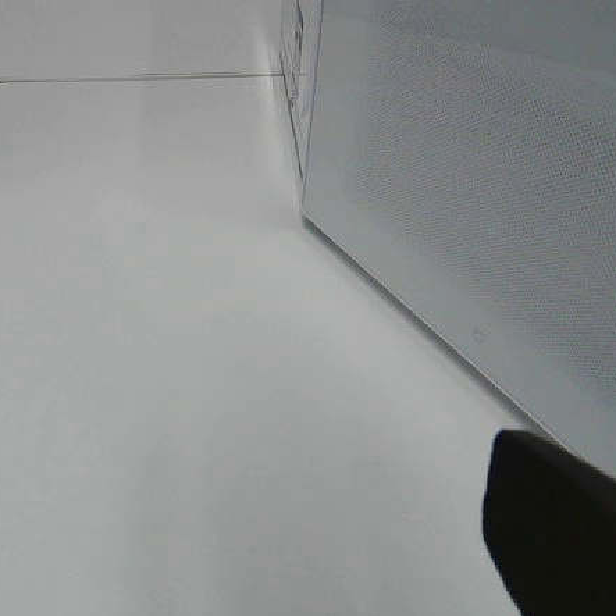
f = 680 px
The microwave at pixel (477, 138) is to the right of the end effector, true? (Y/N) Y.
Tool tip moves 100 millimetres along its heading. Still short of the microwave at pixel (477, 138) afterwards? (Y/N) Y.
In its own camera frame, must the tool tip rise or drop to point straight at the microwave at pixel (477, 138)? Up.
